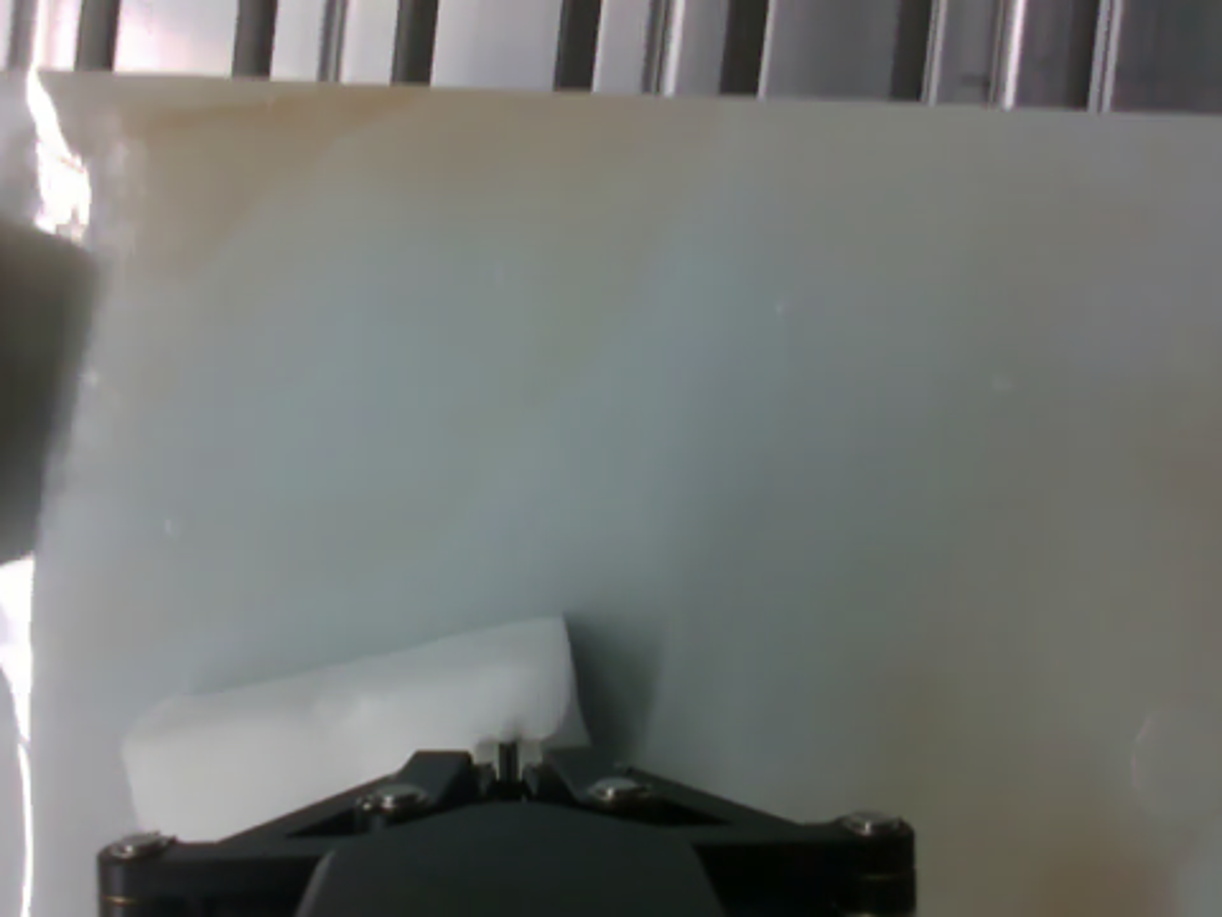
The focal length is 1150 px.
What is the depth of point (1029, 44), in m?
0.271
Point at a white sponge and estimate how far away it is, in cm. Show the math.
Pixel: (245, 752)
Edges: (129, 784), (572, 685)
Span in the image = √((572 - 129)² + (784 - 685)²) = 454 px
Physical span ≈ 10.8 cm
Distance from the camera = focal length × physical span / span in the image = 1150 × 10.8 / 454 = 27.4 cm
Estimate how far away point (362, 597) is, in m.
0.282
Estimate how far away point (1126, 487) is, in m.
0.269
